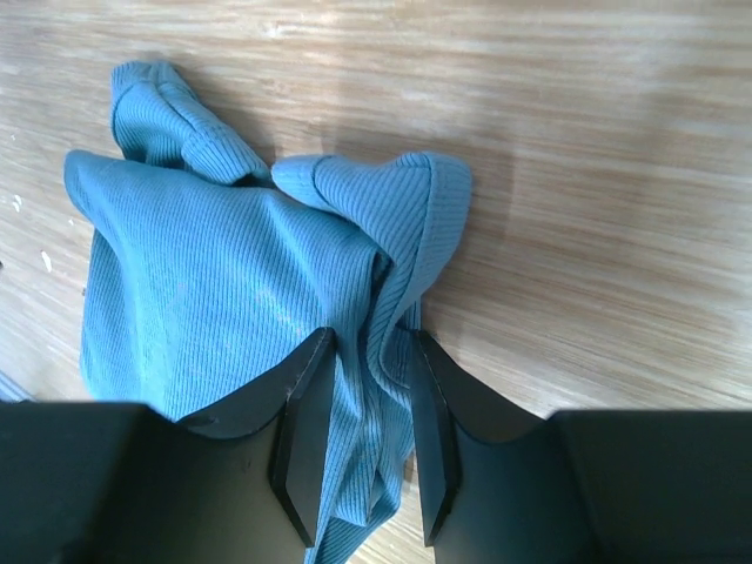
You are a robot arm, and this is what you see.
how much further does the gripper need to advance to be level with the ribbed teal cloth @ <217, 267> 20 mm
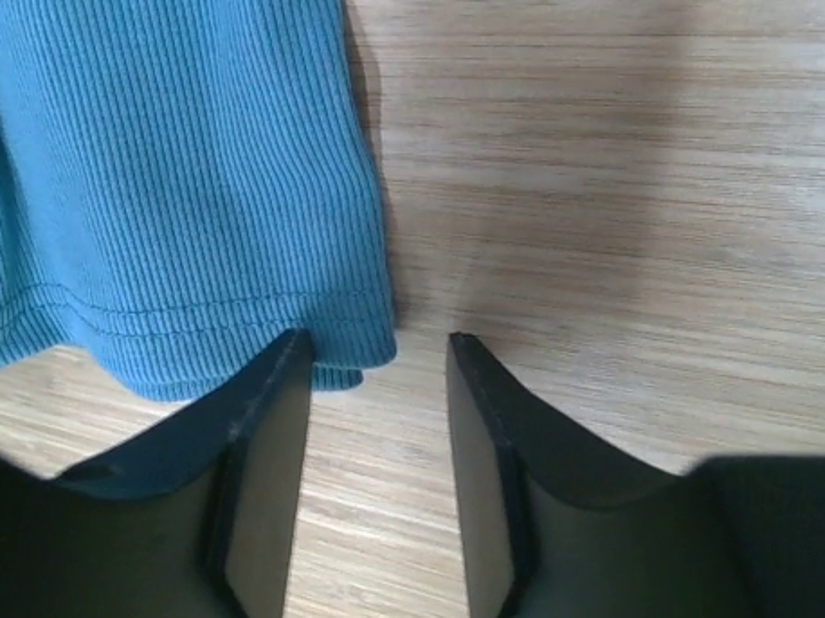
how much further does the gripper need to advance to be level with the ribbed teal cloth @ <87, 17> 41 mm
